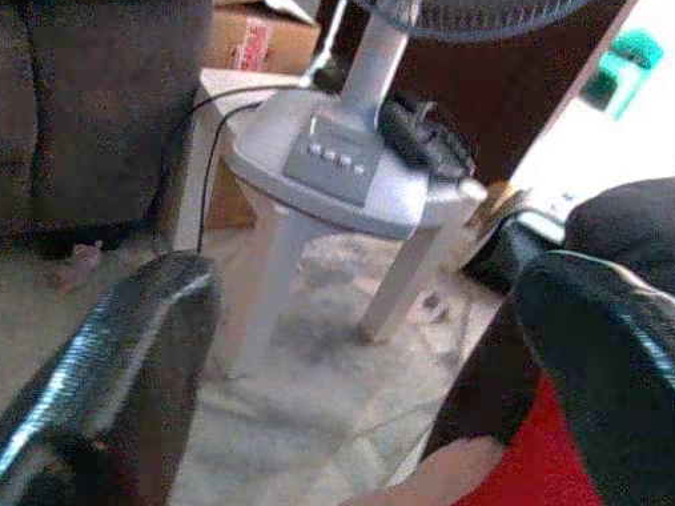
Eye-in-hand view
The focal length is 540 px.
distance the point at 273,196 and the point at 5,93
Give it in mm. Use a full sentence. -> The straight-line distance between the point at 273,196 and the point at 5,93 is 343 mm.
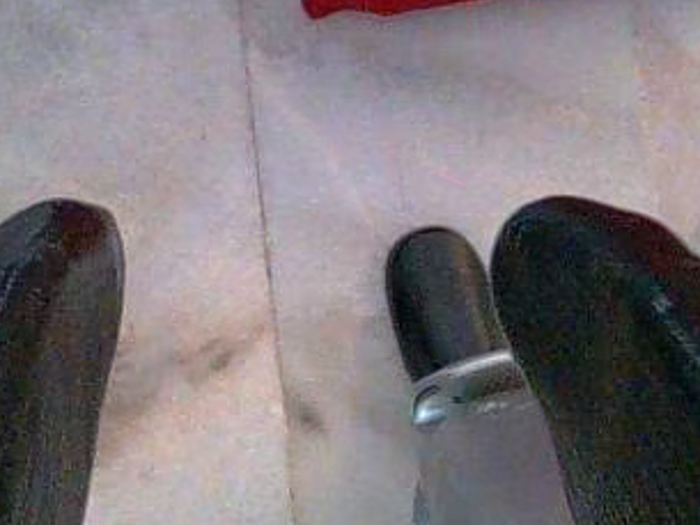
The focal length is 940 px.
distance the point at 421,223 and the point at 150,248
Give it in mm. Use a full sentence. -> The straight-line distance between the point at 421,223 and the point at 150,248 is 190 mm.
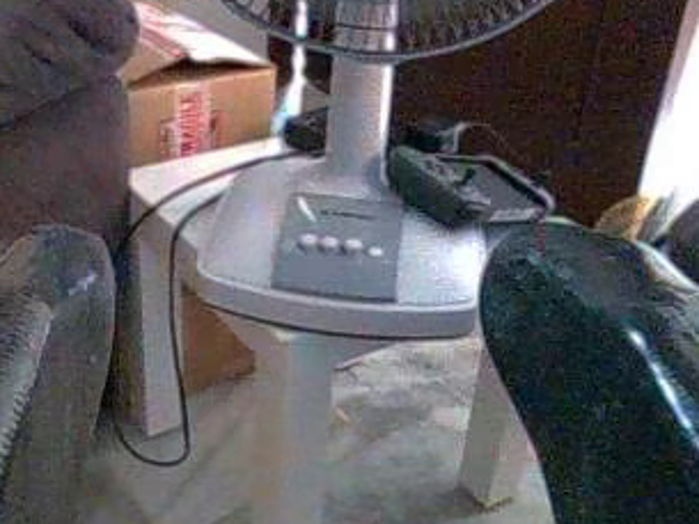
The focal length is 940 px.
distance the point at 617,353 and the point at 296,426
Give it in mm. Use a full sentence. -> The straight-line distance between the point at 617,353 and the point at 296,426 is 759 mm.
